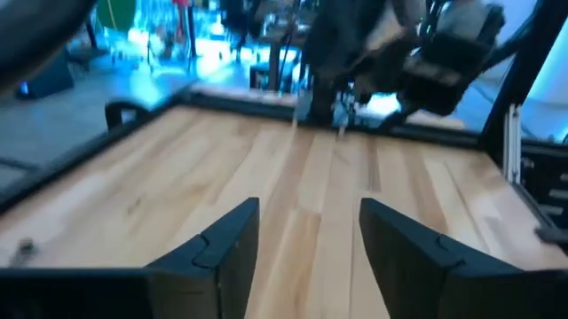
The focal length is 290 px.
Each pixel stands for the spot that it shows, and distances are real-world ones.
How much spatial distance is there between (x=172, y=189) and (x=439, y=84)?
1.233 feet

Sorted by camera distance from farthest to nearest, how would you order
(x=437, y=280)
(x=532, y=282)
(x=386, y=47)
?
(x=386, y=47) → (x=437, y=280) → (x=532, y=282)

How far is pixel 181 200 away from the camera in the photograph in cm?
41.6

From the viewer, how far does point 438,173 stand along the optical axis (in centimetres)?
52.6

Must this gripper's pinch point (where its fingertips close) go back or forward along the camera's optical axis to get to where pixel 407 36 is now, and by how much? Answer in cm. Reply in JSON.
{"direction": "forward", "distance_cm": 9.7}

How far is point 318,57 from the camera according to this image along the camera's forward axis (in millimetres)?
218

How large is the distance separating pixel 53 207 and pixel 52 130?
8.273 feet

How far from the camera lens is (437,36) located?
8.47 inches

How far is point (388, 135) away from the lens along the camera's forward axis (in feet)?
2.10

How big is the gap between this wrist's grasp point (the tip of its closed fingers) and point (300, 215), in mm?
301

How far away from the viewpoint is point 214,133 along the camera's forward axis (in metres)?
0.61

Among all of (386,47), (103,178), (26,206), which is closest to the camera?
(386,47)

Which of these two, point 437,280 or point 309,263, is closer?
point 437,280

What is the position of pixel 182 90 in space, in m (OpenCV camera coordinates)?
(-0.276, -0.191, 0.765)

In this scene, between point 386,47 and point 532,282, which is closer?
point 532,282

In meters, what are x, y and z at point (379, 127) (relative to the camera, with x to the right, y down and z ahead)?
(0.208, -0.078, 0.639)

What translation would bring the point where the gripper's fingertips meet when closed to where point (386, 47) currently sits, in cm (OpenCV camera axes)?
(6.3, -10.3, 9.9)

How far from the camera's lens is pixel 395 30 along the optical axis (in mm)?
204

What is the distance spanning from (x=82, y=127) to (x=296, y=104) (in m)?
2.40

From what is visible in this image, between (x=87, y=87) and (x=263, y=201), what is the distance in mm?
3625

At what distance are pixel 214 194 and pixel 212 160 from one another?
0.10m

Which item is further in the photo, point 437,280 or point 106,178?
point 106,178

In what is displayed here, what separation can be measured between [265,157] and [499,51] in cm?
46.8

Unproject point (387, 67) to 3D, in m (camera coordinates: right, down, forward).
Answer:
(0.077, -0.072, 0.218)

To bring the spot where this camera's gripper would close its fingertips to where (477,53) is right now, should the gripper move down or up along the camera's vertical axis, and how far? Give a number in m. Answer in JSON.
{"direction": "up", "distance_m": 0.100}

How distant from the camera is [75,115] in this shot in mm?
2561

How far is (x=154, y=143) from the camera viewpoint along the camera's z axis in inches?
21.68
